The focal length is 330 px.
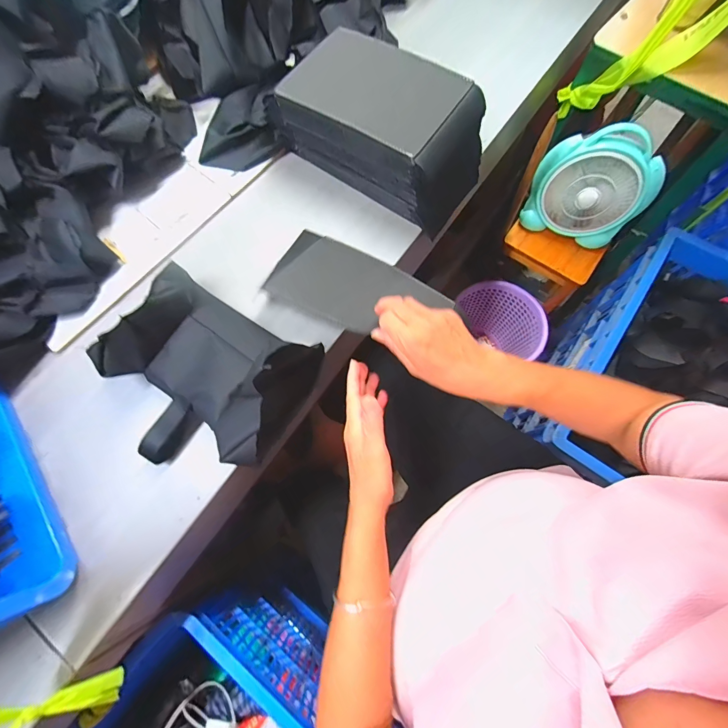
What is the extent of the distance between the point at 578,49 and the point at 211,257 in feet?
2.501

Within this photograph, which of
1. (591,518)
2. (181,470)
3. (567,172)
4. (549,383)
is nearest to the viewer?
(591,518)

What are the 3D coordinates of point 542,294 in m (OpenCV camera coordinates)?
(0.680, -0.266, 1.272)

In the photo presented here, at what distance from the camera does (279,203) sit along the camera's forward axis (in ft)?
1.712

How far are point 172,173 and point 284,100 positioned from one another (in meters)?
0.230

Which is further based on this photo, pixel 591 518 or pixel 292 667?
pixel 292 667

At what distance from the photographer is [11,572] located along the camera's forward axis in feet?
1.172

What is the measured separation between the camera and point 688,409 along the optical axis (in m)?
0.313

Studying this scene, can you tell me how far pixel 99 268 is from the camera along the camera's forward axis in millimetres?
463

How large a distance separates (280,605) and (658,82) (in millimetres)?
1234

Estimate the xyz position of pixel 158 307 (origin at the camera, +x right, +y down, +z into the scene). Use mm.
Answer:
(-239, -66, 387)

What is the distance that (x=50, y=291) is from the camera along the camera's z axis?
1.478ft

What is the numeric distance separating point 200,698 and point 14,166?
2.962 feet

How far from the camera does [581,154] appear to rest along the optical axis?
69.1 cm

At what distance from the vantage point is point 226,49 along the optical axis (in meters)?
0.532

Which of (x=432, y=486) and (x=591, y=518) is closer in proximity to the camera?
(x=591, y=518)

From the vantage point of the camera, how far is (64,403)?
0.434 metres

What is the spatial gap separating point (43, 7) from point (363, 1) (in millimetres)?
463

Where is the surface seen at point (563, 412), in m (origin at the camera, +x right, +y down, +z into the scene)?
(0.222, 0.054, 0.372)

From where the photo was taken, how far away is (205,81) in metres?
0.536

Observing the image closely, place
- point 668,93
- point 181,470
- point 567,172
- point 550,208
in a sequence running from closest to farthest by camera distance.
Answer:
point 181,470 → point 668,93 → point 567,172 → point 550,208

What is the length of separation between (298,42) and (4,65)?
38.3 cm

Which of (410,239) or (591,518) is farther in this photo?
(410,239)
